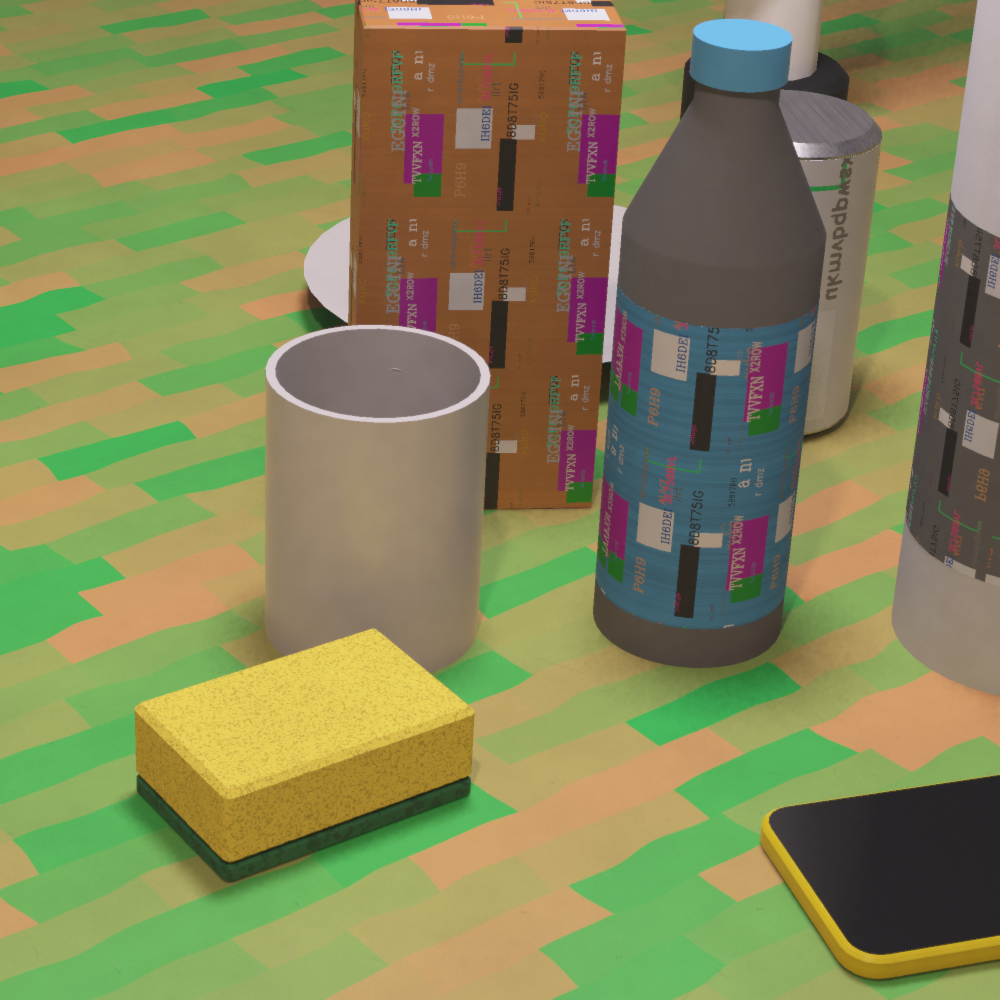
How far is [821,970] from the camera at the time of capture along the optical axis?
70.6 centimetres

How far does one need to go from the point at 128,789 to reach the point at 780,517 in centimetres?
22.6

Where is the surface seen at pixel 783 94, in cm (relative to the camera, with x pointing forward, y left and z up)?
(97.7, -10.8, 15.5)

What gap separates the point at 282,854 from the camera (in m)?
0.734

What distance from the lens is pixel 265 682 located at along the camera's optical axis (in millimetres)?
763

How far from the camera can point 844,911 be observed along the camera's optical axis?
71.6 cm

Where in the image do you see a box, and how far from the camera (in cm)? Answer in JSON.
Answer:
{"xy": [494, 211], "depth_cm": 87.3}

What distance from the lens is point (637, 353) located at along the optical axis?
801 mm

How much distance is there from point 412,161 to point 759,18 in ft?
1.412

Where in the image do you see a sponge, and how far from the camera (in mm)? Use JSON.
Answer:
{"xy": [302, 752], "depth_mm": 732}

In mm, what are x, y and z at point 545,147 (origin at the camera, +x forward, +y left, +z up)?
(864, -15, 119)

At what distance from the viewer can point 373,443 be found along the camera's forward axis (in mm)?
784

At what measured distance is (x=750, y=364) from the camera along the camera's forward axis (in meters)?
0.790

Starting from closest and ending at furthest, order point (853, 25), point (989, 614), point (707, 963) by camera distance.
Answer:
point (707, 963) → point (989, 614) → point (853, 25)

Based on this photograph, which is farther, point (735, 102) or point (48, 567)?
point (48, 567)

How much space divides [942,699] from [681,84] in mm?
595

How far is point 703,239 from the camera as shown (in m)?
0.774

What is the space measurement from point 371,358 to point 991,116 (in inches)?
8.54

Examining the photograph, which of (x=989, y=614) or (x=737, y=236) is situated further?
(x=989, y=614)
